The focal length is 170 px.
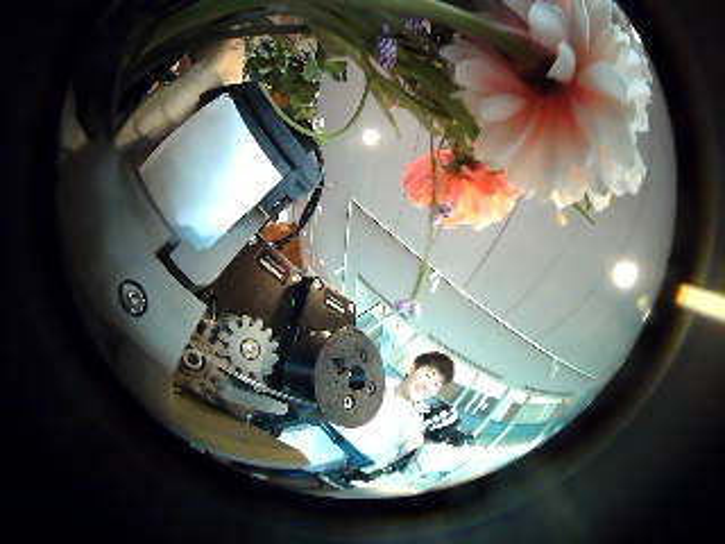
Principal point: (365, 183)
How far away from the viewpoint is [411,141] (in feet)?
6.599

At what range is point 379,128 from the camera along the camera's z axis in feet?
7.804

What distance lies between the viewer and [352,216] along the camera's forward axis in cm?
326.3

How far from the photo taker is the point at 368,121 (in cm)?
253.6

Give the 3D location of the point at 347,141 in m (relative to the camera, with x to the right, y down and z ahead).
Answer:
(-0.314, -0.759, 3.004)

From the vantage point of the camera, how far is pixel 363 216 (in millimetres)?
2979

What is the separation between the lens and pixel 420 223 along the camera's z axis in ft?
6.747

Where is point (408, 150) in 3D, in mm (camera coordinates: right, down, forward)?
(534, -411, 2052)

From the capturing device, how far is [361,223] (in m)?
3.061

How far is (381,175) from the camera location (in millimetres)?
2472

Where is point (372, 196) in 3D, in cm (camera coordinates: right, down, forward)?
(11.4, 18.6, 268.7)

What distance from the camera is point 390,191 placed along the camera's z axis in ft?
7.781
